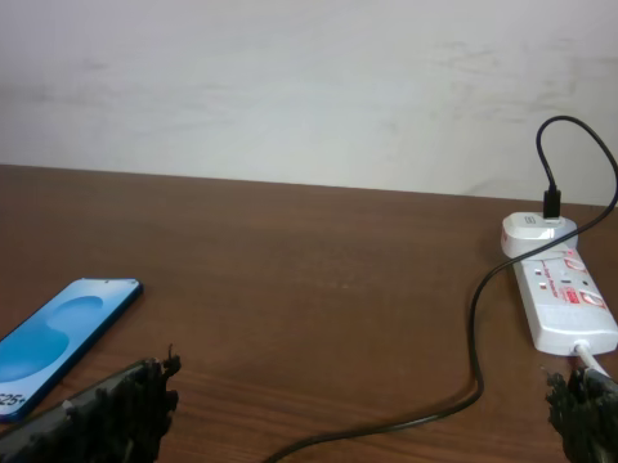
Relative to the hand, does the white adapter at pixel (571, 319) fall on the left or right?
right
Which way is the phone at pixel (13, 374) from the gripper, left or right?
left
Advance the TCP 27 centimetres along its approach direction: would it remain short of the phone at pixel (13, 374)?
no
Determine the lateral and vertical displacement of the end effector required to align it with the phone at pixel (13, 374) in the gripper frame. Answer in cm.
27.1 centimetres left, 16.0 centimetres down
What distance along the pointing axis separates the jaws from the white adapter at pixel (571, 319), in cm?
20.9 centimetres
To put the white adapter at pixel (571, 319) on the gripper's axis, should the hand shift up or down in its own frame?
down
